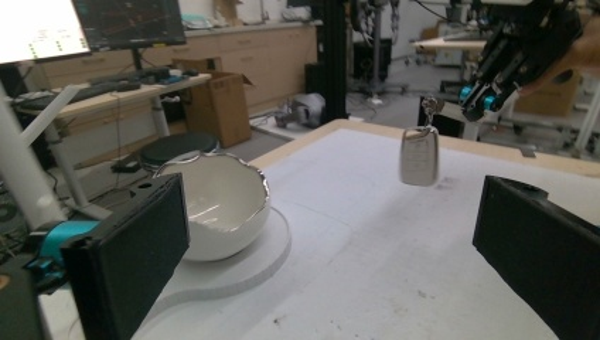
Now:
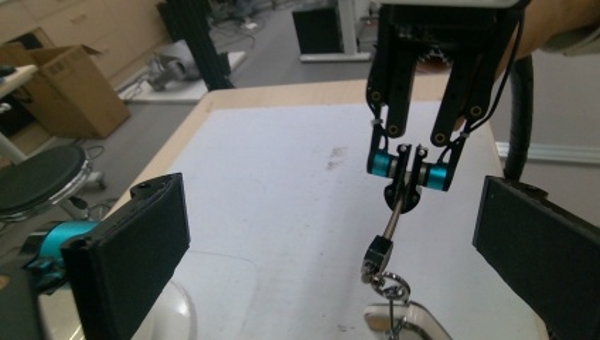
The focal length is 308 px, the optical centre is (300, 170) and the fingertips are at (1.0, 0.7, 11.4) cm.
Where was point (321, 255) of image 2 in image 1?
[415, 241]
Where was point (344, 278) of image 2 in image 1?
[432, 261]
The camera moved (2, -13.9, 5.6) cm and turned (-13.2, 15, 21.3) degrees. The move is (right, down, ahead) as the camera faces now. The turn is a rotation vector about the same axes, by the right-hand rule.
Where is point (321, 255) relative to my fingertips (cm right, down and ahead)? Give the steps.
Same point in image 1: (415, 241)
Lens distortion: small
Without the rotation = (415, 241) rotated by (13.2, -15, -21.3) degrees = (334, 139)
Shift in y = 139 - 255 = -116 px
Pixels from centre = 139 - 170 = -31 px
Depth = (focal length * move down - pixels from centre * move ahead) / shift = (308 * (-13.9) - (-31) * 5.6) / (-116) = (-4281.2 - (-173.6)) / (-116) = -4107.6 / (-116) = 35.4 cm
Right of the camera ~ 2.5 cm
Down from the camera ~ 9.9 cm
Offset = (right, down, depth) - fingertips = (2.5, 9.9, 35.4) - (1.0, 0.7, 11.4) = (1.5, 9.2, 24.0) cm
Between the fingers? no
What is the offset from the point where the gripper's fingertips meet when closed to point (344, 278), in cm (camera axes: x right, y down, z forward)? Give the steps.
Same point in image 1: (432, 261)
Lens distortion: small
Without the rotation = (432, 261) rotated by (13.2, -15, -21.3) degrees = (353, 150)
Shift in y = 150 - 278 = -128 px
Pixels from centre = 150 - 170 = -20 px
Depth = (focal length * move down - pixels from centre * move ahead) / shift = (308 * (-13.9) - (-20) * 5.6) / (-128) = (-4281.2 - (-112)) / (-128) = -4169.2 / (-128) = 32.6 cm
Right of the camera = (x - centre x) * depth / focal length = (344 - 300) * 32.6 / 308 = 4.7 cm
Down from the camera = (y - centre y) * depth / focal length = (278 - 170) * 32.6 / 308 = 11.4 cm
Offset = (right, down, depth) - fingertips = (4.7, 11.4, 32.6) - (1.0, 0.7, 11.4) = (3.7, 10.7, 21.2) cm
Between the fingers? no
